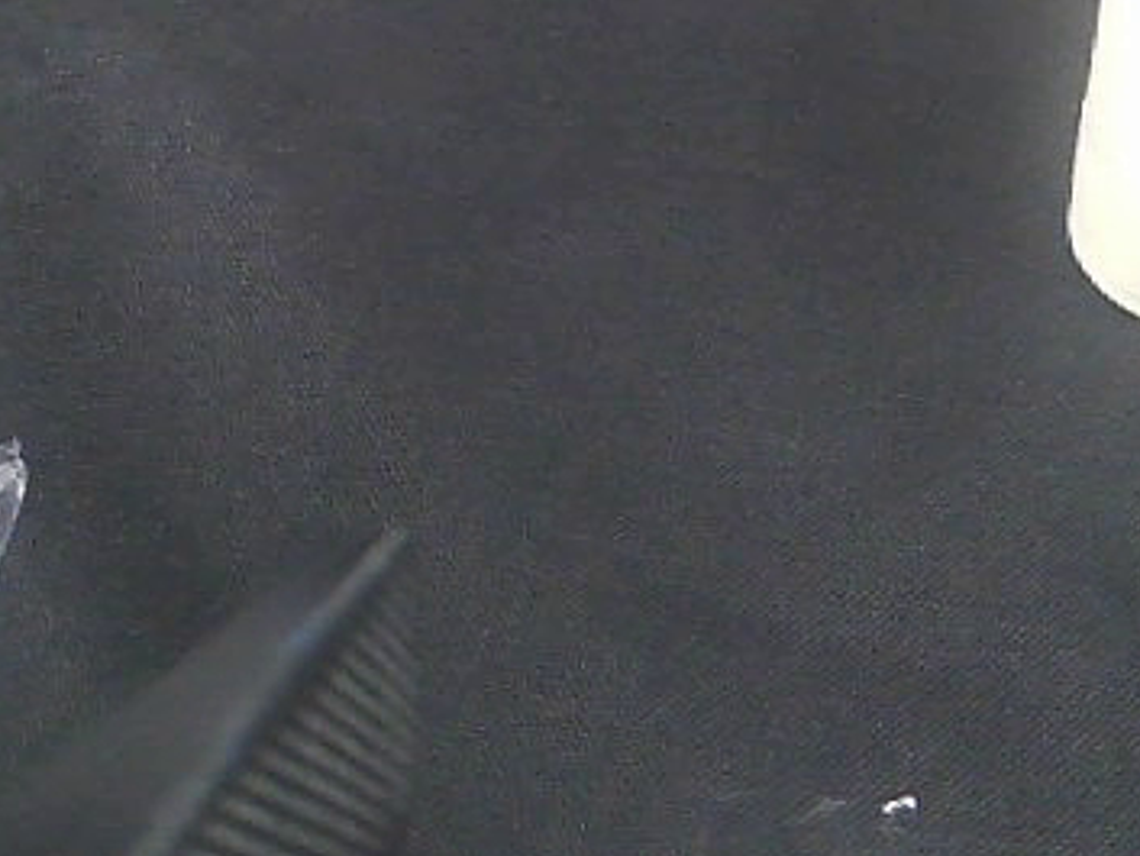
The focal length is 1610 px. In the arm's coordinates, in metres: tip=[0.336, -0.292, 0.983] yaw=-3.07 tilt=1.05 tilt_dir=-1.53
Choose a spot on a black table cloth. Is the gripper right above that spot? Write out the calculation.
Black table cloth: pixel (566, 92)
Where the gripper would land: below the image
Offset right in the image ≈ -0.048 m
Offset up in the image ≈ 0.283 m
Image right, in the arm's axes = (cos(yaw), sin(yaw)) = (cos(-3.07), sin(-3.07)) = (-0.997, -0.072)
Image up, in the arm's axes = (-sin(yaw), cos(yaw)) = (0.072, -0.997)
Move = offset right · image right + offset up · image up = -0.048 · (-0.997, -0.072) + 0.283 · (0.072, -0.997) = (0.068, -0.279) m
Target = tip + move = (0.336, -0.292) + (0.068, -0.279) = (0.404, -0.571) m
Length of the move = √(0.068² + (-0.279)²) = 0.287 m
Lined up (within 0.02 m)? 0.287 ≥ 0.02, so no
